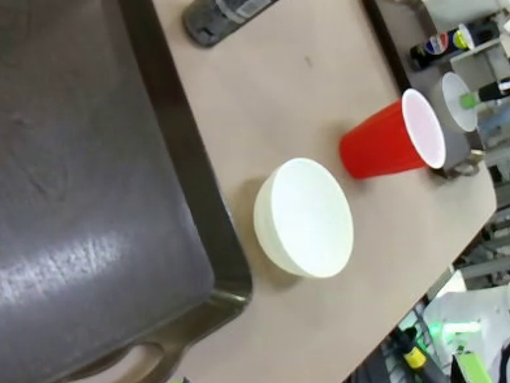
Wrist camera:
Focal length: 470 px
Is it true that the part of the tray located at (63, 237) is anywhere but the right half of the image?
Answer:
yes
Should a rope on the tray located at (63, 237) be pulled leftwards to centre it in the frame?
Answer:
no
